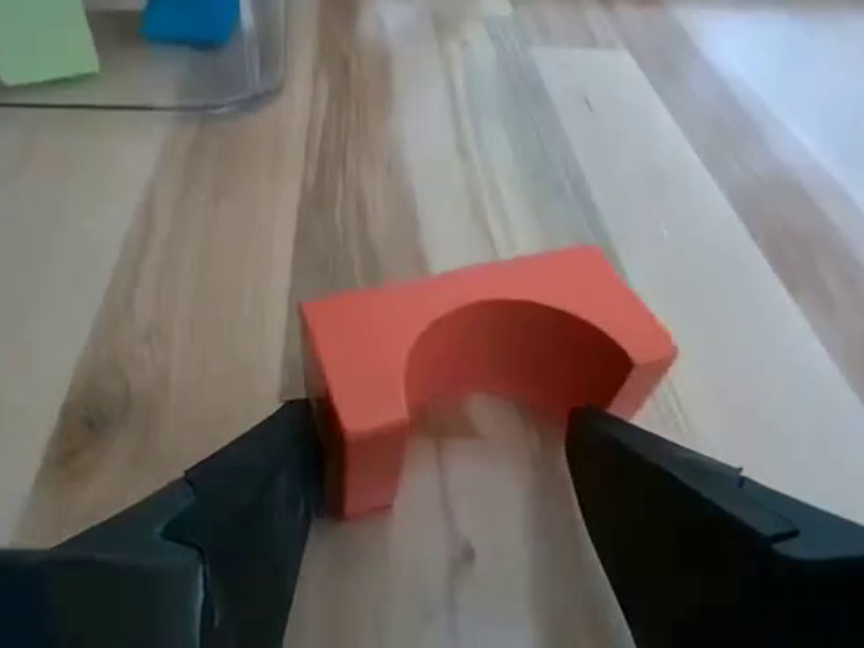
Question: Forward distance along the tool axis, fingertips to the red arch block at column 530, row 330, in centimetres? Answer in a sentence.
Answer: Along the gripper's pointing direction, the red arch block at column 530, row 330 lies ahead of the fingertips by 0.8 centimetres.

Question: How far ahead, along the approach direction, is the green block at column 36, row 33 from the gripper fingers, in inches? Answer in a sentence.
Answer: The forward distance from the fingertips along the gripper's pointing direction to the green block at column 36, row 33 is 4.2 inches.

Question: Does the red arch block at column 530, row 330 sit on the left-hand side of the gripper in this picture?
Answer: No.

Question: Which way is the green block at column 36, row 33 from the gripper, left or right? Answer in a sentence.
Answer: For alignment with the green block at column 36, row 33, the direction of travel is left.

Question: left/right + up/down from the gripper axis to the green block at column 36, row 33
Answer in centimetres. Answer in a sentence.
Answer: To line the gripper up with the green block at column 36, row 33 in its own frame, it should move 12.4 centimetres to the left and 7.8 centimetres up.

